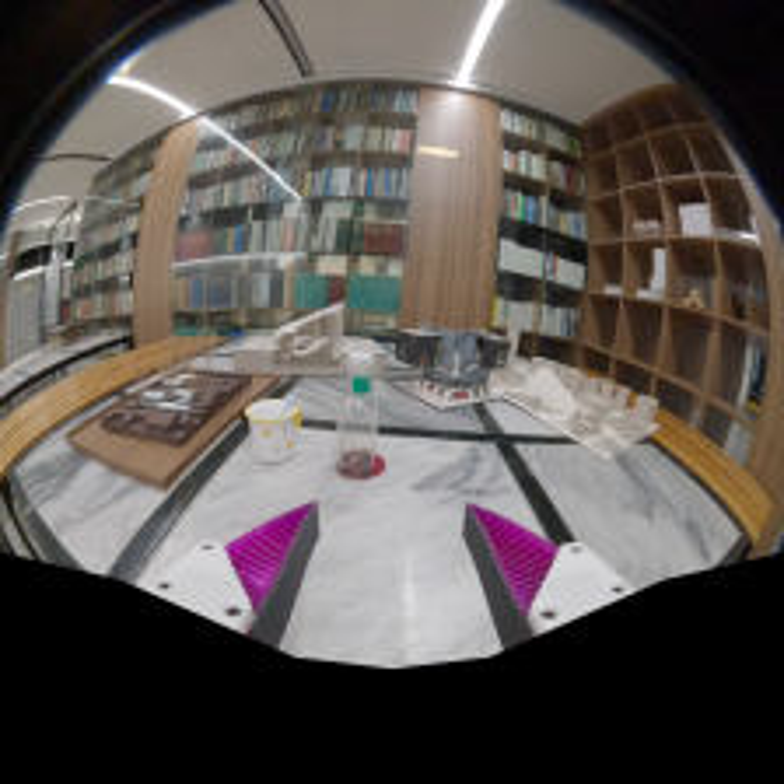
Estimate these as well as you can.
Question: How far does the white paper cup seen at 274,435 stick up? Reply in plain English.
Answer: It stands 91 mm high.

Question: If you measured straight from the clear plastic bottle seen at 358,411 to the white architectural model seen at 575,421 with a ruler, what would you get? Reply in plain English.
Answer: Straight line: 645 mm.

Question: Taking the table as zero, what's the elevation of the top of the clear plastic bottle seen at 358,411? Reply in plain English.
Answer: It reaches 199 mm.

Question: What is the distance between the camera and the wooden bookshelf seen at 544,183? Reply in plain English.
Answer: It's 2002 mm away.

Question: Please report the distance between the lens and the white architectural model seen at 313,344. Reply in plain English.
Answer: I'd estimate 1064 mm.

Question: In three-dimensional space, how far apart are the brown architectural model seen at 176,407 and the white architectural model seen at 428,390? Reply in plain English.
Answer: Best guess: 718 mm.

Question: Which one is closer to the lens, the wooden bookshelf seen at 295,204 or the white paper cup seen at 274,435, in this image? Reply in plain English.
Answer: I'd say the white paper cup.

